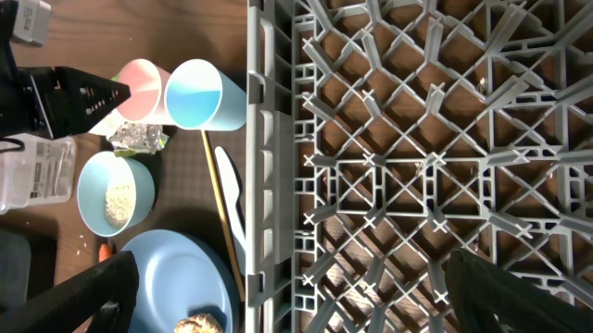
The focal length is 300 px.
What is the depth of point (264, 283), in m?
0.29
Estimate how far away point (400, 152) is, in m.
0.32
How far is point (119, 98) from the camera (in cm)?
34.3
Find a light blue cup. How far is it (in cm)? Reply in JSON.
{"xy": [107, 167], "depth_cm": 44.5}
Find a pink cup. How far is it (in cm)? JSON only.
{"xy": [143, 75], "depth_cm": 35.8}
